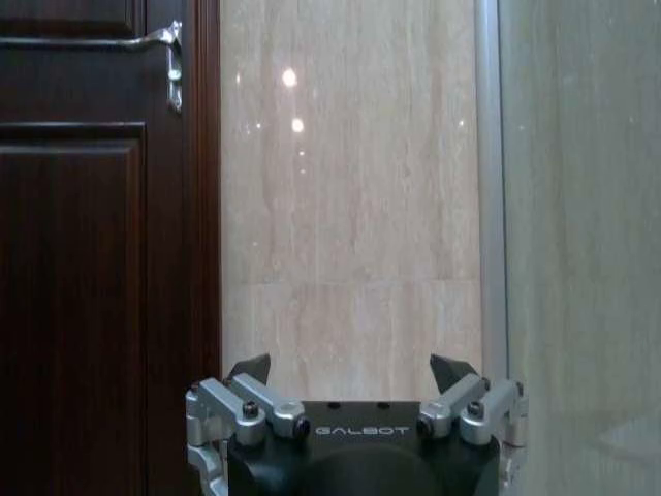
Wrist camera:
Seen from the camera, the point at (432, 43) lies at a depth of 0.674m.
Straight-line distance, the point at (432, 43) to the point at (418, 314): 0.406m.
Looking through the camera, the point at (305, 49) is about 0.654m away.
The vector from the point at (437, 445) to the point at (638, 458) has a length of 0.405m.
